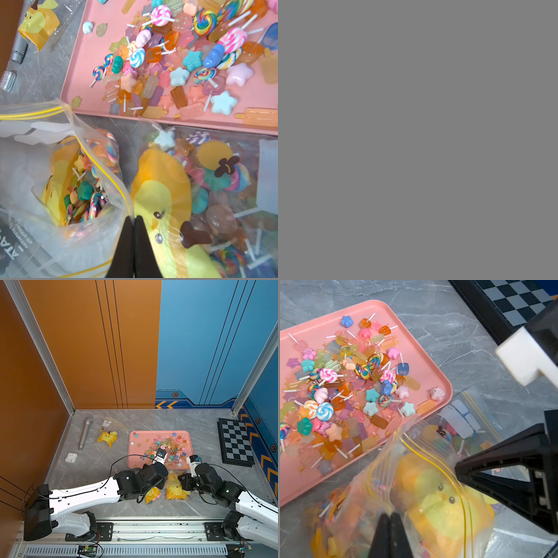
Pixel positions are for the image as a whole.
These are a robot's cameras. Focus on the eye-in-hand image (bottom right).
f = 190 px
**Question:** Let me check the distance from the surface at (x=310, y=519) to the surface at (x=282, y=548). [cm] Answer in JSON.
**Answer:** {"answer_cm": 4.1}

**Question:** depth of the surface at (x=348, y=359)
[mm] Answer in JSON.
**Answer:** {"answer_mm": 310}

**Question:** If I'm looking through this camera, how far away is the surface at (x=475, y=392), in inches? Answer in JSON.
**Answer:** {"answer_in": 14.0}

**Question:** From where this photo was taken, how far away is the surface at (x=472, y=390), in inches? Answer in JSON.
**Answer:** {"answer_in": 14.0}

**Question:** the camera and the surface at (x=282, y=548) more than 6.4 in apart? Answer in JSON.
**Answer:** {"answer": true}

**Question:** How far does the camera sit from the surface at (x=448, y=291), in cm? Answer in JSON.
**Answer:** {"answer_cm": 47.4}

